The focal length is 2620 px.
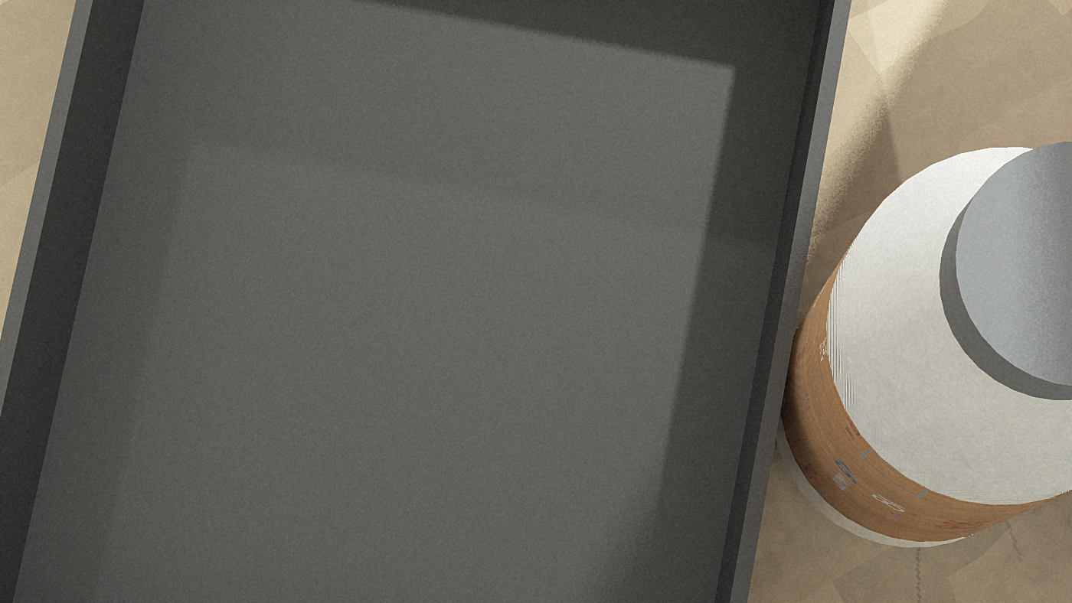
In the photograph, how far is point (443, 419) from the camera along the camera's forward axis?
0.45 metres

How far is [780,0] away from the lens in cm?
46.4

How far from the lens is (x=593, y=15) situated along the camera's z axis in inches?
18.25

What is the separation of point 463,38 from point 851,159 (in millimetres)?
72

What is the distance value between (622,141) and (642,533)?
6.9 cm

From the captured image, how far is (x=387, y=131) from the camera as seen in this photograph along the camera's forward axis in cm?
46.0

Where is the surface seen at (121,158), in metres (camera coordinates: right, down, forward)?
(-0.073, -0.025, 0.459)

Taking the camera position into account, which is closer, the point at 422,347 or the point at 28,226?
the point at 28,226

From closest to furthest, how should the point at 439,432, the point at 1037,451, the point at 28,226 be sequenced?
the point at 1037,451 → the point at 28,226 → the point at 439,432

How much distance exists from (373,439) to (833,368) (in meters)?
0.11

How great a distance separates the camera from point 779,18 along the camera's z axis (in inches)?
18.25

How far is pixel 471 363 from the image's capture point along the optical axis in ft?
1.49

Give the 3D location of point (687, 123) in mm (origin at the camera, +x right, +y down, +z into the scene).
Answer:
(27, -31, 460)

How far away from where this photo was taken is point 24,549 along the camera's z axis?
0.45 metres

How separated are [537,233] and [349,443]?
0.161 ft

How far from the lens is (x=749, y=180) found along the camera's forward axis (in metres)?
0.46

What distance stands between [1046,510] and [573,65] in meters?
0.11

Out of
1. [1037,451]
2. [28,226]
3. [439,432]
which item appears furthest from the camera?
[439,432]

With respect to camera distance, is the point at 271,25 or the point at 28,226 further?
the point at 271,25

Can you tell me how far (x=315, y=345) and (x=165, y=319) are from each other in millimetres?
26

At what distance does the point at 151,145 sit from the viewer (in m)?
0.46

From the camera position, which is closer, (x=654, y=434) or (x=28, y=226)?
(x=28, y=226)

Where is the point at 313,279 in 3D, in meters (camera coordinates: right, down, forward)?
(-0.039, -0.004, 0.456)
